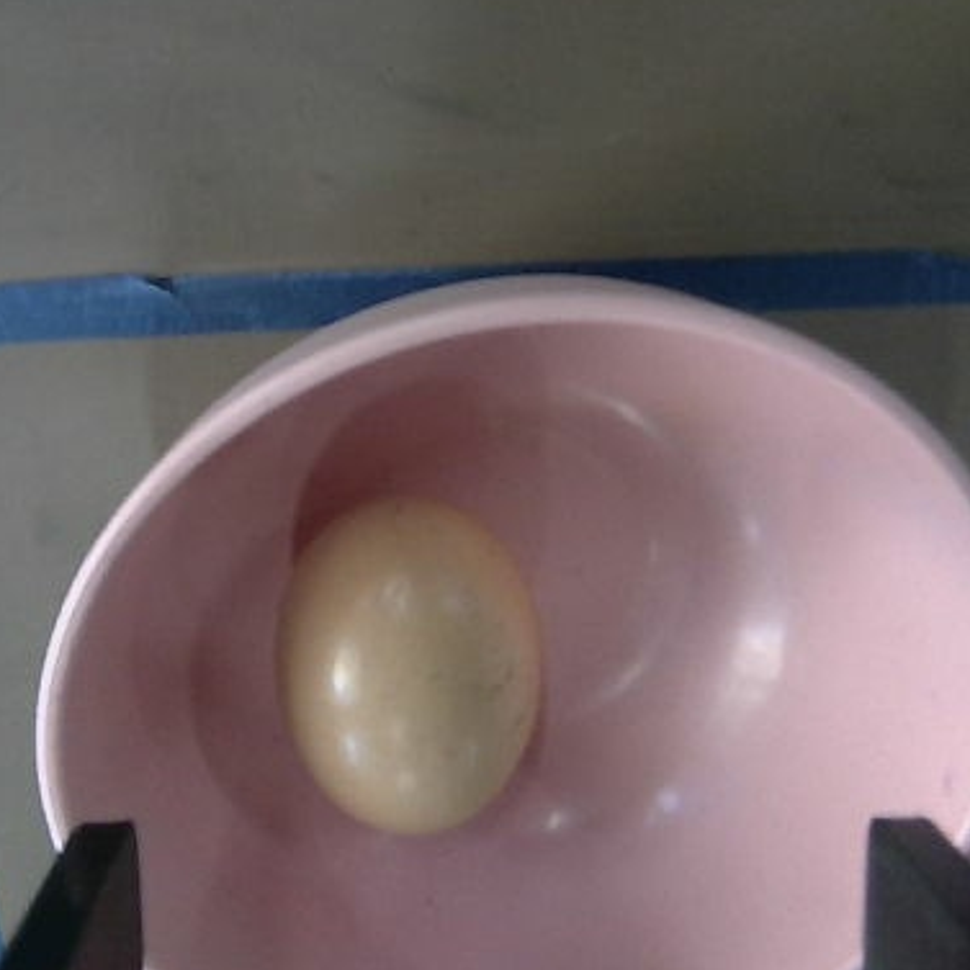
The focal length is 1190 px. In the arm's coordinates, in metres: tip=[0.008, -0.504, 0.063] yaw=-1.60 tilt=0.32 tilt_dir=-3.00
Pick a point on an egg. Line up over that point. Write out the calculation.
Egg: at (410, 629)
Spot straight below the gripper: (475, 735)
Offset right in the image ~ -0.009 m
Offset up in the image ~ 0.017 m
Image right, in the arm's axes = (cos(yaw), sin(yaw)) = (cos(-1.60), sin(-1.60)) = (-0.029, -1.000)
Image up, in the arm's axes = (-sin(yaw), cos(yaw)) = (1.000, -0.029)
Move = offset right * image right + offset up * image up = -0.009 * (-0.029, -1.000) + 0.017 * (1.000, -0.029) = (0.017, 0.009) m
Target = tip + move = (0.008, -0.504) + (0.017, 0.009) = (0.025, -0.495) m
Length of the move = sqrt(0.017**2 + 0.009**2) = 0.019 m
Lined up before the move (within 0.02 m)? 0.019 < 0.02, so yes
